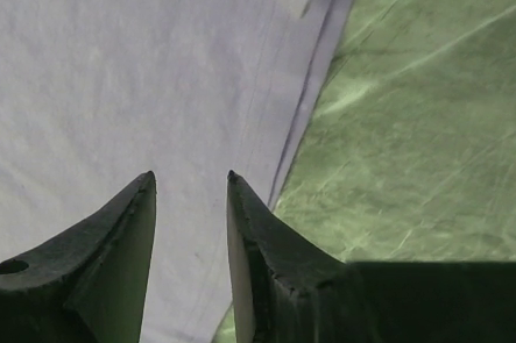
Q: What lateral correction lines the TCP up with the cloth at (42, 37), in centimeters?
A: left 7.3
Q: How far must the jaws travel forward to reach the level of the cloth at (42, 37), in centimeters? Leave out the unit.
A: 9.0
